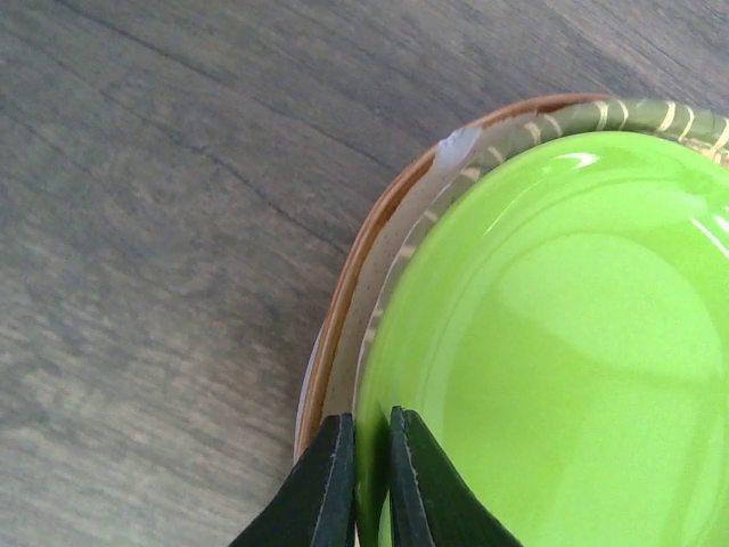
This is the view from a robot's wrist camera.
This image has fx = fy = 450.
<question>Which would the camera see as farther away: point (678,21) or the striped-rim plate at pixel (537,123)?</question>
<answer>The more distant is point (678,21).</answer>
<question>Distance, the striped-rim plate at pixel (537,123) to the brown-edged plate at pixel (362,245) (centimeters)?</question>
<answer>Approximately 5.5 centimeters.</answer>
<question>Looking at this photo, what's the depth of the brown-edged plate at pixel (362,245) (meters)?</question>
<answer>The camera is 0.106 meters from the brown-edged plate at pixel (362,245).</answer>
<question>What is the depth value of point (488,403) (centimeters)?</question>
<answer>Somewhere near 11.4 centimeters.</answer>
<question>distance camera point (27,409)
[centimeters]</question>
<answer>The camera is 12.0 centimeters from point (27,409).</answer>
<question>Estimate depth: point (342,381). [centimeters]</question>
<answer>About 9.8 centimeters.</answer>
